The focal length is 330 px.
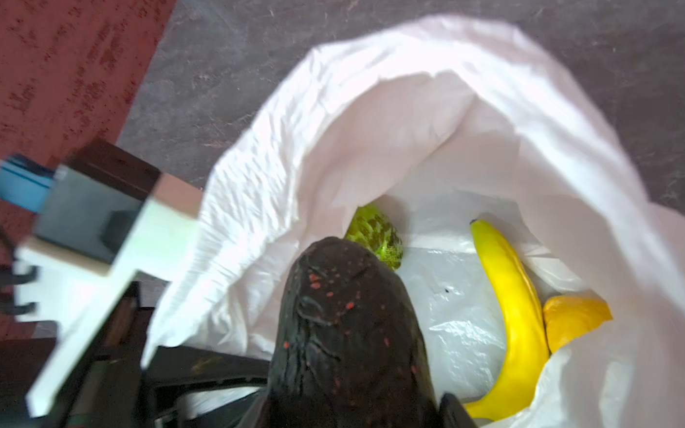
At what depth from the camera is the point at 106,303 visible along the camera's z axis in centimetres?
13.0

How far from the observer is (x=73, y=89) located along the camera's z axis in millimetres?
577

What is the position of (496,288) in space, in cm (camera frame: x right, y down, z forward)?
(12.9, 5.8, 26.8)

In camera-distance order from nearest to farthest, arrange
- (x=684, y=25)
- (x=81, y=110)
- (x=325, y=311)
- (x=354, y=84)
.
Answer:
1. (x=325, y=311)
2. (x=354, y=84)
3. (x=684, y=25)
4. (x=81, y=110)

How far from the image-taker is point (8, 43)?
1.639ft

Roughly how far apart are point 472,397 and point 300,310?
25.3cm

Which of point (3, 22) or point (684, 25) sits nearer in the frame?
point (684, 25)

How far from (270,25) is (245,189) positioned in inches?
18.68

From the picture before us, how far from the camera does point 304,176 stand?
13.7 cm

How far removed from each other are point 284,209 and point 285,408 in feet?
0.24

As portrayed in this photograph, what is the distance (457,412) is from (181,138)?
553mm

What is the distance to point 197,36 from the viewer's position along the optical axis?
58.7cm

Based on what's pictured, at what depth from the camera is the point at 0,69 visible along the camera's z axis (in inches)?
19.57

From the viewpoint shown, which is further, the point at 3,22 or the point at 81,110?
the point at 81,110

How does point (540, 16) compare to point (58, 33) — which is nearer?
point (540, 16)

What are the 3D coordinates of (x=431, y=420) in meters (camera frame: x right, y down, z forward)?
(0.021, 0.045, 0.074)

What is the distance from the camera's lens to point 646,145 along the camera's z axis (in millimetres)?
278

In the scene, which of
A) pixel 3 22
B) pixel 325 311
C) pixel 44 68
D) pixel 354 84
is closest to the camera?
pixel 325 311

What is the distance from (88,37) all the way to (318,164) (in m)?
0.66

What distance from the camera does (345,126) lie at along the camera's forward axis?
137 mm

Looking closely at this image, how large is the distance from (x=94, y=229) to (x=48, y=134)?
1.954 ft

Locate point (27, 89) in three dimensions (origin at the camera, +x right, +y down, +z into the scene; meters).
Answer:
(-0.485, -0.177, 0.526)

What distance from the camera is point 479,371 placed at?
0.27 meters
